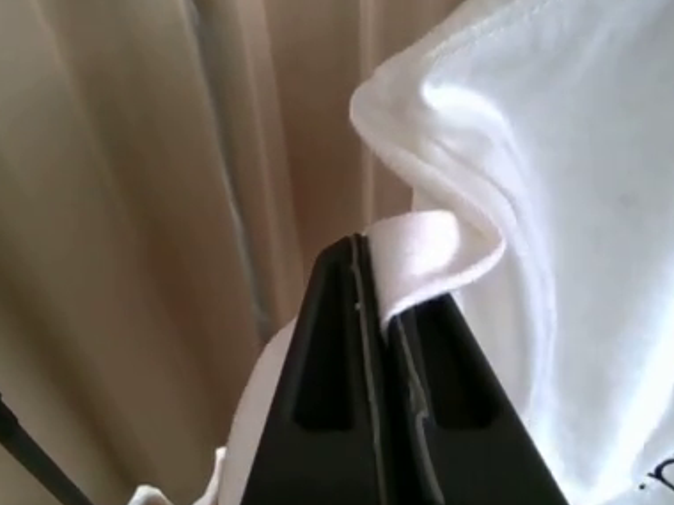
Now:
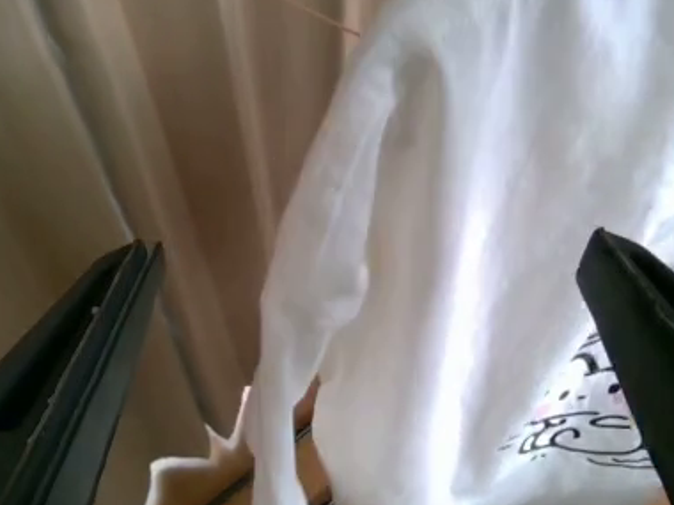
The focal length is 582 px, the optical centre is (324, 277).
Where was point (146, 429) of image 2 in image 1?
[218, 411]
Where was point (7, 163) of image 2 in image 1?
[128, 119]
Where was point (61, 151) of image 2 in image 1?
[181, 111]
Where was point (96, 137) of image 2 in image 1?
[218, 99]
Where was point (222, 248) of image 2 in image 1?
[318, 235]
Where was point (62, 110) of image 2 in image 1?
[190, 68]
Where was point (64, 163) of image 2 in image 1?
[183, 125]
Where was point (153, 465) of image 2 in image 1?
[218, 448]
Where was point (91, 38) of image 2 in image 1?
out of view
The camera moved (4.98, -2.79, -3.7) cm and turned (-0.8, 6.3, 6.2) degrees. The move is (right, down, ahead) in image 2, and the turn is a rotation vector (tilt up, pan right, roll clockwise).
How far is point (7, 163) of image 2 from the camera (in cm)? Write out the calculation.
In image 1: (128, 119)
Lens distortion: small
With the camera's turn undone = (128, 119) rotated by (0.8, -6.3, -6.2) degrees = (35, 129)
Disparity in y = 129 - 163 = -34 px
Pixels from centre = 129 - 277 = -148 px
Depth = (focal length * move down - pixels from centre * move ahead) / disparity = (582 * (-2.79) - (-148) * (-3.7)) / (-34) = (-1623.78 - 547.6) / (-34) = -2171.38 / (-34) = 63.9 cm
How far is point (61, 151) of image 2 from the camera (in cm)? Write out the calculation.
In image 1: (181, 111)
Lens distortion: small
With the camera's turn undone = (181, 111) rotated by (0.8, -6.3, -6.2) degrees = (92, 117)
Disparity in y = 117 - 151 = -34 px
Pixels from centre = 117 - 277 = -160 px
Depth = (focal length * move down - pixels from centre * move ahead) / disparity = (582 * (-2.79) - (-160) * (-3.7)) / (-34) = (-1623.78 - 592) / (-34) = -2215.78 / (-34) = 65.2 cm
